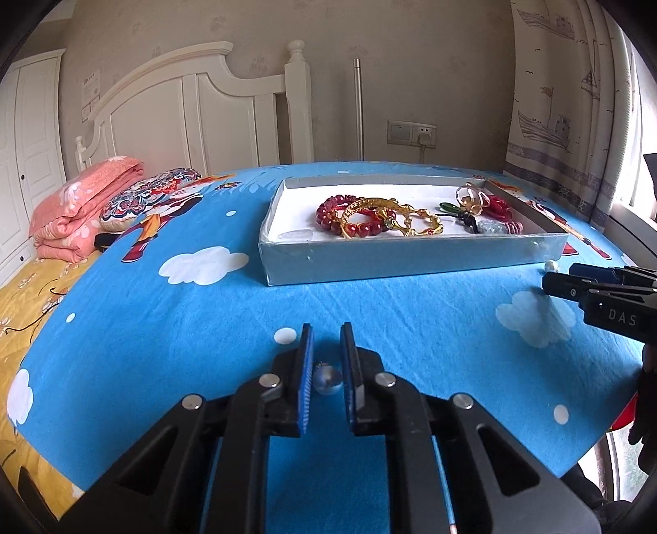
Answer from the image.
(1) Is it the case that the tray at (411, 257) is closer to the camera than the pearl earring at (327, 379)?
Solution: no
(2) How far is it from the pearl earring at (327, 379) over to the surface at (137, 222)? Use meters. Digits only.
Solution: 0.374
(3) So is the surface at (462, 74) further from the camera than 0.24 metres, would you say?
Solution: yes
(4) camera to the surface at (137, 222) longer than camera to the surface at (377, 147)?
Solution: no
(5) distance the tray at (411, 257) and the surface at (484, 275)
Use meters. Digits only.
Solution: 0.068
